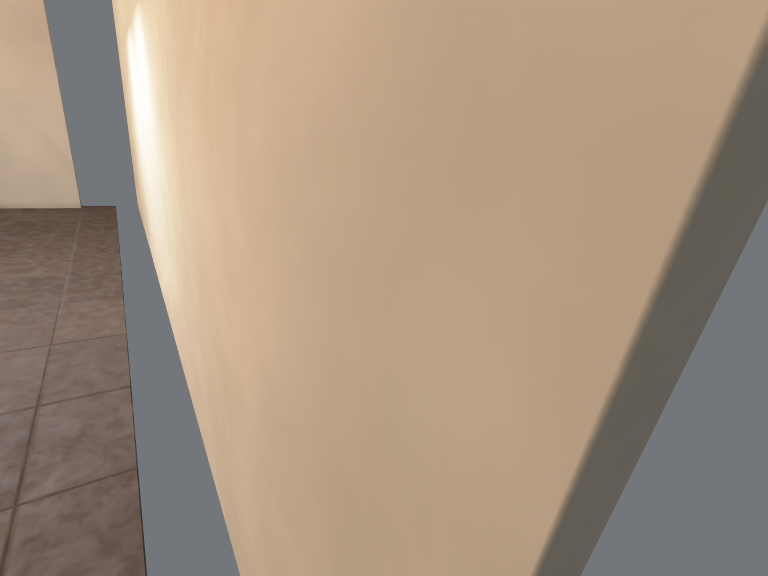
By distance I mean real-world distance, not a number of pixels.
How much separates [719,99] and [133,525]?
100.1 centimetres

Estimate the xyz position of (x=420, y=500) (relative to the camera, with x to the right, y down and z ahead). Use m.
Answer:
(0.017, 0.097, 0.174)

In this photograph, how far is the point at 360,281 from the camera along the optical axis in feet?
0.644

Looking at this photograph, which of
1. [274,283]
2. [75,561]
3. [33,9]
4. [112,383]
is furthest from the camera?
[33,9]

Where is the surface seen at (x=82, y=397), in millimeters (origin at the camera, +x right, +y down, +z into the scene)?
(-816, 297, 1038)

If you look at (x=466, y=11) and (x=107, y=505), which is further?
(x=107, y=505)

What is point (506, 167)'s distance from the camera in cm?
11.5

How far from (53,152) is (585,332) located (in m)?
3.375

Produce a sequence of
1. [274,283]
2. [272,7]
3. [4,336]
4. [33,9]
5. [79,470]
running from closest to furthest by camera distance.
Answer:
[272,7], [274,283], [79,470], [4,336], [33,9]

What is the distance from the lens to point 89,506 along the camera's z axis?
0.768 metres

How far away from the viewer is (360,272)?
0.195 m

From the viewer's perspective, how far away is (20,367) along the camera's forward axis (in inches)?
44.00

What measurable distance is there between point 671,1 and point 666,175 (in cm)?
3.4

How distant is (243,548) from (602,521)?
65.3 cm

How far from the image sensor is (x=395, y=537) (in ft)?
0.648

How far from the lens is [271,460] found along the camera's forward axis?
396mm

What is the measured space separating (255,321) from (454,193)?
0.985 feet

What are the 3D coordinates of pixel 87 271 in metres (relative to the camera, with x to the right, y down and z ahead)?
(-1.363, -0.076, 1.762)

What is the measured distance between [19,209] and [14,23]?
1.078 m

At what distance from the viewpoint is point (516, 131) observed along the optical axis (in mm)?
110

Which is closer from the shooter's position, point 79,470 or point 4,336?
point 79,470

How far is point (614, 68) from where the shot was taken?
8.7 cm

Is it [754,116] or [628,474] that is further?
[628,474]
